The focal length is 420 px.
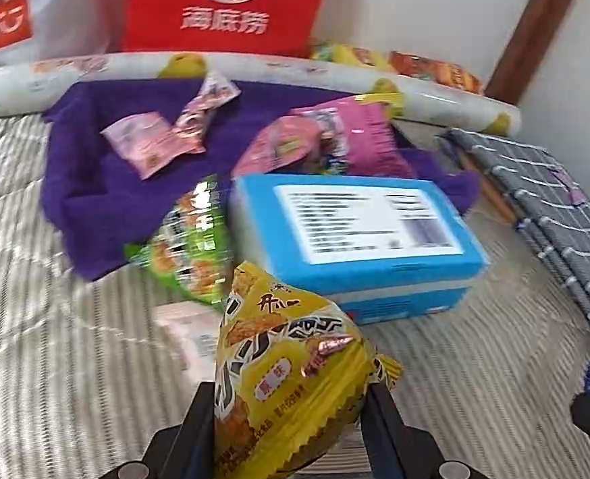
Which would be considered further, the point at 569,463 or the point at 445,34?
the point at 445,34

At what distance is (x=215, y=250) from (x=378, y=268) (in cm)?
9.0

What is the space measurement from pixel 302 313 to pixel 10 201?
0.281 meters

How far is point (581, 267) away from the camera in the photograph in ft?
1.128

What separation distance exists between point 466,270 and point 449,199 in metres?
0.109

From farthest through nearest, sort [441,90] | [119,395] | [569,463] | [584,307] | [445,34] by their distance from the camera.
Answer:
[445,34]
[441,90]
[584,307]
[569,463]
[119,395]

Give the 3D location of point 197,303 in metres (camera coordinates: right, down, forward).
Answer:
(-0.055, 0.036, 0.227)

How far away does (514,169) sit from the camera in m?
0.466

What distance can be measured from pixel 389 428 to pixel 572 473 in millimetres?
252

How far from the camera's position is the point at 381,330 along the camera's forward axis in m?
0.266

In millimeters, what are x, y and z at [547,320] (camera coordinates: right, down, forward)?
(229, 67, 321)

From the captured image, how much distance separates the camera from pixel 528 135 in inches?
28.50

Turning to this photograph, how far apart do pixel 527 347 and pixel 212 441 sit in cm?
29.0

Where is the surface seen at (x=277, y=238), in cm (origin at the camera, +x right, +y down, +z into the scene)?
(-0.9, -0.1, 22.1)

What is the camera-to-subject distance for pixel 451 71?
25.45 inches

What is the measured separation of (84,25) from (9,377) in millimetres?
374

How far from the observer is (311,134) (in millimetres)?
319

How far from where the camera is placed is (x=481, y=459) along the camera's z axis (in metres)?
0.210

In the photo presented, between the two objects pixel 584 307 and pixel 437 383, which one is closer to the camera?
pixel 437 383

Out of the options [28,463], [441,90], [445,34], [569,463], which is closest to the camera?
[28,463]

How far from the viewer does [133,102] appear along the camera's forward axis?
38.1cm

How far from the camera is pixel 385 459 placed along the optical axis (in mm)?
80

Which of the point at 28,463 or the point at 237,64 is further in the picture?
the point at 237,64
